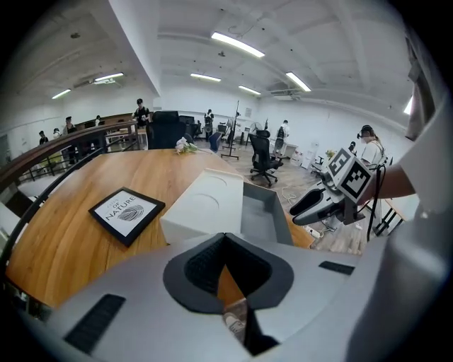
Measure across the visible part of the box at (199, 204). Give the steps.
Actual span ≈ 16.9 cm
Endpoints: (169, 209), (242, 198)
Apparent span = √((242 − 169)² + (209 − 198)²) = 74 px
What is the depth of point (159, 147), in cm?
119.6
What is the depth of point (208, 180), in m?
0.319
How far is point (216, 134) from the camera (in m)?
2.130
